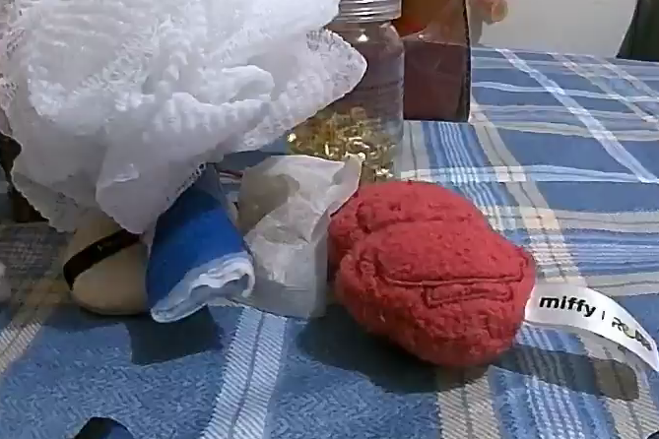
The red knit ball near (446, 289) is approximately 4.0 cm in width.
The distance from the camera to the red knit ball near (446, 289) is 12.2 cm.
